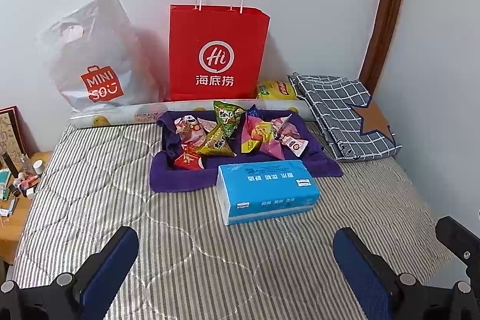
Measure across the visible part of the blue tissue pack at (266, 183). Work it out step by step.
Physical span ≈ 9.4 cm
Opposite edges: (263, 162), (271, 218)
Span in pixels = sqrt((271 - 263)^2 + (218 - 162)^2) = 57 px
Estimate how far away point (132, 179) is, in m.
0.416
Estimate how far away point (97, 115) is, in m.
0.492
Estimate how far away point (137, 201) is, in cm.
38.0
